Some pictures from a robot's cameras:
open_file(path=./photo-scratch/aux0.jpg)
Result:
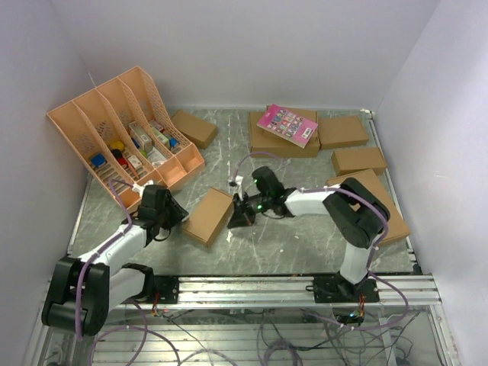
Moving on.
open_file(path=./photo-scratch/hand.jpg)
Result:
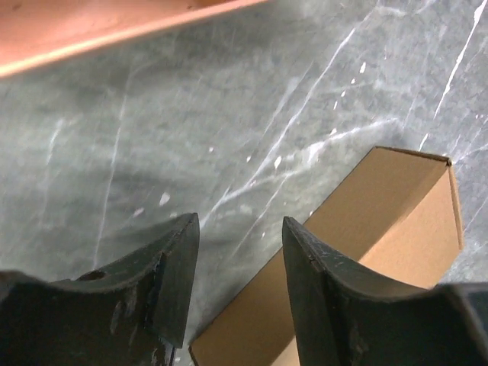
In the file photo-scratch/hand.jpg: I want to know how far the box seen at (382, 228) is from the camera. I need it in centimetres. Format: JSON {"value_cm": 16.4}
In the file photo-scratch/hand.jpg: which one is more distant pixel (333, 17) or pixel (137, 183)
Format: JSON {"value": "pixel (333, 17)"}
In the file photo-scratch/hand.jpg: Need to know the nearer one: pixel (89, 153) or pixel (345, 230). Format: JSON {"value": "pixel (89, 153)"}
